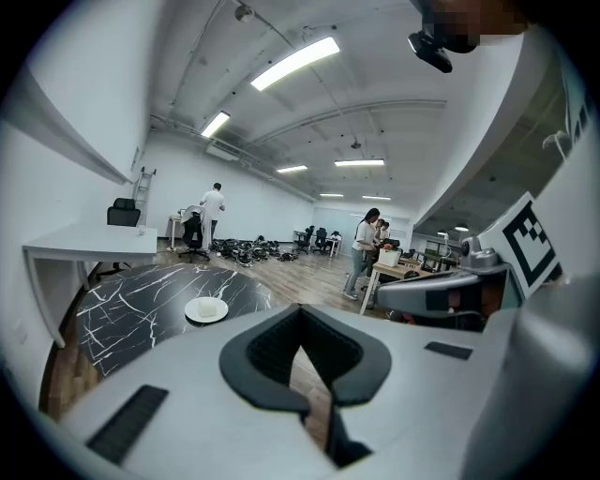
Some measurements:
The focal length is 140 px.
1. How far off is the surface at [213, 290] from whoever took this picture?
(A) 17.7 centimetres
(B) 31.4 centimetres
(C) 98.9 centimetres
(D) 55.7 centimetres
D
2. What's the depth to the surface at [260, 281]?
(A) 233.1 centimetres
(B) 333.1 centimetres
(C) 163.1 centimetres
A
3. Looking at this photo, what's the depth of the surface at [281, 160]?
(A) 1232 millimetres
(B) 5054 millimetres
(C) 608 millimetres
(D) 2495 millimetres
B
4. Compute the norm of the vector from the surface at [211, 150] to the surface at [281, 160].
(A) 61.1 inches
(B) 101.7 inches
B
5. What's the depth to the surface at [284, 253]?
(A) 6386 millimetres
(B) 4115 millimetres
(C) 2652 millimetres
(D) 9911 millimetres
B
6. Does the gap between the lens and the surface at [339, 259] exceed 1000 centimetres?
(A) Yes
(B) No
B
